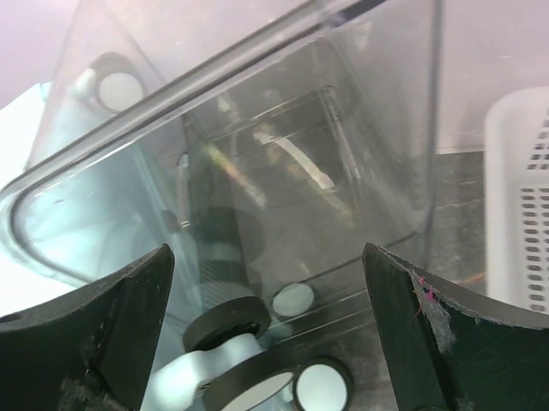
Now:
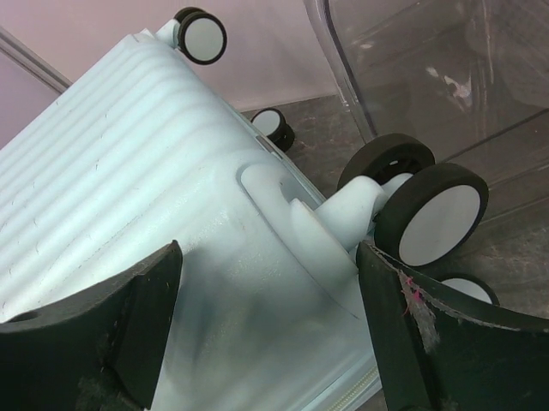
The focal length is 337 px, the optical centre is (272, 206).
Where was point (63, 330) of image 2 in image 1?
on the gripper
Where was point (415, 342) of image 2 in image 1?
on the gripper
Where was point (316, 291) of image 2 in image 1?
out of view
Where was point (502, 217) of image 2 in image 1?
[351, 317]
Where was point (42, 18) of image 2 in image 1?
out of view
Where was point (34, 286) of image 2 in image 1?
out of view
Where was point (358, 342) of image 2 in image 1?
out of view
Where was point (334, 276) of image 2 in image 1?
out of view
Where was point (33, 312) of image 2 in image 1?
on the gripper
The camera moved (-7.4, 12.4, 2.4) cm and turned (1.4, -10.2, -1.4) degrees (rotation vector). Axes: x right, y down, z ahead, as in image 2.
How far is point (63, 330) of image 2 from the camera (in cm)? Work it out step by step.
Same point in image 1: it moves with the camera, so can't triangulate
Depth ≈ 6.6 cm
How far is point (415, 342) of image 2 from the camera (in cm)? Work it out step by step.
Same point in image 1: it moves with the camera, so can't triangulate
Depth ≈ 9.0 cm
